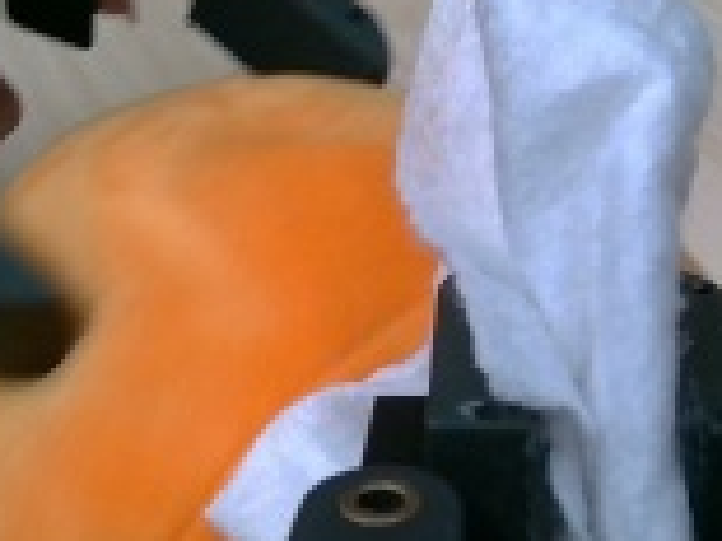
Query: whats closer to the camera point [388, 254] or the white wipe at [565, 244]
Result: The white wipe at [565, 244]
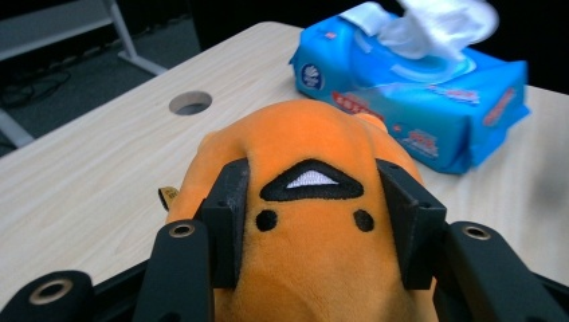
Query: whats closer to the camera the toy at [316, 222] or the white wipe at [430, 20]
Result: The toy
